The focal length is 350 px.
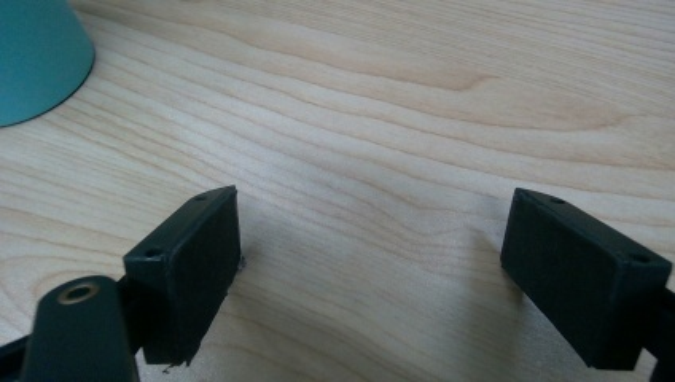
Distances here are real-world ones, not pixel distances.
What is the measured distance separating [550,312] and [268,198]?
0.08 m

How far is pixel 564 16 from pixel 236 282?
6.90 inches

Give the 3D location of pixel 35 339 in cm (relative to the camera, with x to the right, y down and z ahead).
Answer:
(-4.1, 2.1, 4.7)

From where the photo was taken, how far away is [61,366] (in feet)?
0.14

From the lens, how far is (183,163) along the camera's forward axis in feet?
0.39

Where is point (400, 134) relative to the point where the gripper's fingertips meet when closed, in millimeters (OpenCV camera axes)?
(14, -27, 12)

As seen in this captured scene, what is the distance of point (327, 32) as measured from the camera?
0.491 ft

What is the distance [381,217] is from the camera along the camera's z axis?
0.11 m

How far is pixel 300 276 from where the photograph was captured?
0.10m

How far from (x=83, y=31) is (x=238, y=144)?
0.275 feet

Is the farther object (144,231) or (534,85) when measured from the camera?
(534,85)

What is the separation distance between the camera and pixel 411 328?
9.4cm

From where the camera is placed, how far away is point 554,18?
15.3 centimetres

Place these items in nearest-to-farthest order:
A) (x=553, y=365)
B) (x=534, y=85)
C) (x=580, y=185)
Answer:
(x=553, y=365) → (x=580, y=185) → (x=534, y=85)

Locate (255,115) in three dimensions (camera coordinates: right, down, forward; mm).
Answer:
(-30, -28, 129)

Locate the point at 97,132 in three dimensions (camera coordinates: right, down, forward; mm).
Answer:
(-88, -21, 126)

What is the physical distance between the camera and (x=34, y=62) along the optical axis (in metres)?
0.12

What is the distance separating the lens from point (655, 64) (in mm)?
139

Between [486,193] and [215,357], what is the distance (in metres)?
0.10

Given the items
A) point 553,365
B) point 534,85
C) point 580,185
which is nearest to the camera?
point 553,365

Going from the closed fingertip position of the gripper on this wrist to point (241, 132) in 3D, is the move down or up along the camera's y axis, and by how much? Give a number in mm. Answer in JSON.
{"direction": "up", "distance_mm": 27}

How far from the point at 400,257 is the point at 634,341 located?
5.5cm

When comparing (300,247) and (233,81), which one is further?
(233,81)

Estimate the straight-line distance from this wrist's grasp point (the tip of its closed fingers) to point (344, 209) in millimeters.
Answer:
7

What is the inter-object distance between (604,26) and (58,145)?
225 millimetres

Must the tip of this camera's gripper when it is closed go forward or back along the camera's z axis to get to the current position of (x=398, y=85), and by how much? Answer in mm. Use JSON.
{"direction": "forward", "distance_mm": 23}

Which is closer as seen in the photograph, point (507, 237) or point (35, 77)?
point (507, 237)
